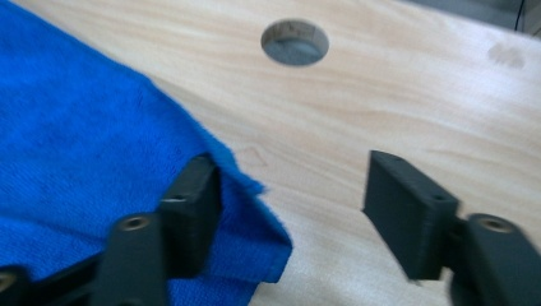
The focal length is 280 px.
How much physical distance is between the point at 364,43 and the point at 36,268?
22.8 centimetres

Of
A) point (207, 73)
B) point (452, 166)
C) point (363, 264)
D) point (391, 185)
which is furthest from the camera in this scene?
point (207, 73)

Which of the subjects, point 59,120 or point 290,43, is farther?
point 290,43

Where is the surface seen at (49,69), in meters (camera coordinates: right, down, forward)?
(-0.148, -0.056, 0.185)

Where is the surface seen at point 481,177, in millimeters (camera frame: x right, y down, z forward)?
(121, 14, 157)

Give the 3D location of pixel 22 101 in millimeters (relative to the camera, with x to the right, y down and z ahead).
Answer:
(-155, -32, 172)

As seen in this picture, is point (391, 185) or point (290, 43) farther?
point (290, 43)

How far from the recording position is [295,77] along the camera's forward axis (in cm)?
18.8

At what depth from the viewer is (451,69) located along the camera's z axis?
0.642 ft

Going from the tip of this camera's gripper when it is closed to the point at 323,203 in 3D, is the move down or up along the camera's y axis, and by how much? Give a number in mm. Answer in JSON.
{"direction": "down", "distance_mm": 21}

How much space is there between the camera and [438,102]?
0.181 meters

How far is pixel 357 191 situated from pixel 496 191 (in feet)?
0.259

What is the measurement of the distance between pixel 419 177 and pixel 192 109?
136mm

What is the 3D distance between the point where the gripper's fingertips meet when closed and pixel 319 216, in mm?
45

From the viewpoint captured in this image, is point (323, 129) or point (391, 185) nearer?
point (391, 185)

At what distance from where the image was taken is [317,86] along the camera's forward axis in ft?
0.606

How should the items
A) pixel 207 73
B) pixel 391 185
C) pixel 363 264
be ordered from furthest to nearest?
1. pixel 207 73
2. pixel 363 264
3. pixel 391 185

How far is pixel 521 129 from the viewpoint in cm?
17.4

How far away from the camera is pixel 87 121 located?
167 millimetres

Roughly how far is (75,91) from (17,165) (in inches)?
2.16

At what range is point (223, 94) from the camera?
0.588ft

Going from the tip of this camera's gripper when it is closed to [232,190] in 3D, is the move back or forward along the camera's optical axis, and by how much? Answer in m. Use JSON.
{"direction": "forward", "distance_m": 0.025}

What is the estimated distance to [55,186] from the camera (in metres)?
0.147

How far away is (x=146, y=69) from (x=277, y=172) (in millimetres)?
116

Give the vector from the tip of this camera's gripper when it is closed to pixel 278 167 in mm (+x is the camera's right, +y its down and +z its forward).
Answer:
(-4, 2, 44)

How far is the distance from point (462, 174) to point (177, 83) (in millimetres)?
182

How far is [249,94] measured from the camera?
0.180 meters
